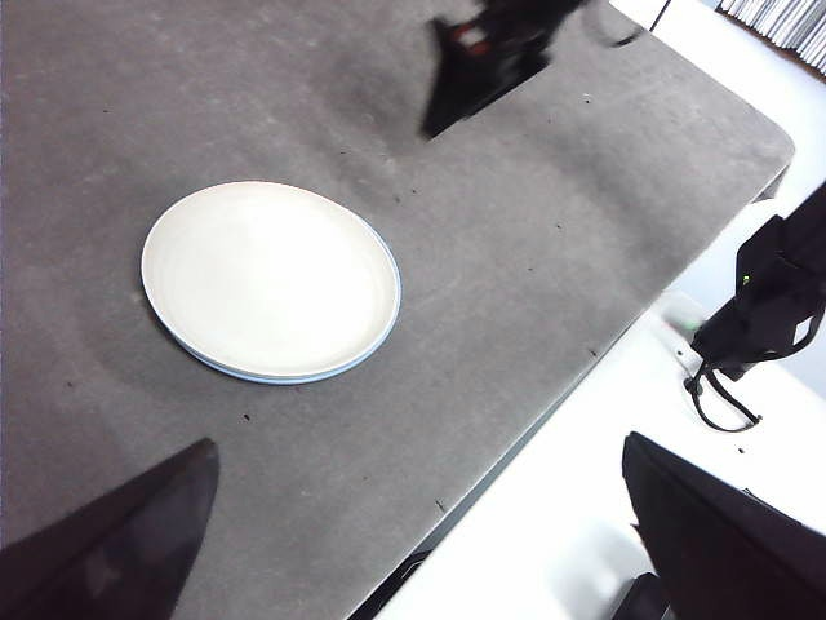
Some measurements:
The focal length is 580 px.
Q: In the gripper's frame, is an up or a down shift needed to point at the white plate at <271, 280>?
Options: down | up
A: down
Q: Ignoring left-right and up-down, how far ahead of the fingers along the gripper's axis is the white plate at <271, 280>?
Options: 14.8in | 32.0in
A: 14.8in
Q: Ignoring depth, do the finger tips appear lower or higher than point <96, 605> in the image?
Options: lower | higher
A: higher
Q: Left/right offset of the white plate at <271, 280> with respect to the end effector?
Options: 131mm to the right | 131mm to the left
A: 131mm to the left
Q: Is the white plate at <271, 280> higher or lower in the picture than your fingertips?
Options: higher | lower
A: higher
